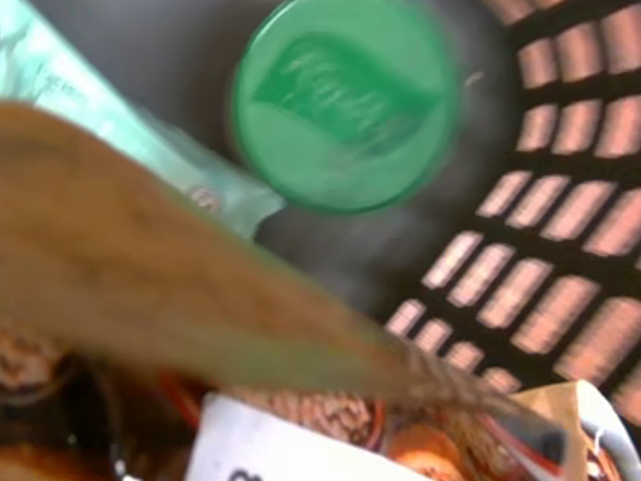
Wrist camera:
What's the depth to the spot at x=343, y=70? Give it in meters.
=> 0.174 m
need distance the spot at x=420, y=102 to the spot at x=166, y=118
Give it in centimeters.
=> 11.7 cm
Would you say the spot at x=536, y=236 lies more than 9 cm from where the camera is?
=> Yes
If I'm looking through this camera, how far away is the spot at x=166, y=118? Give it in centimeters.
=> 24.8 cm
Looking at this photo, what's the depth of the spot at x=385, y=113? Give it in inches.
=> 7.0 in
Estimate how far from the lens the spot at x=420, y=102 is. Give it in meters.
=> 0.179 m
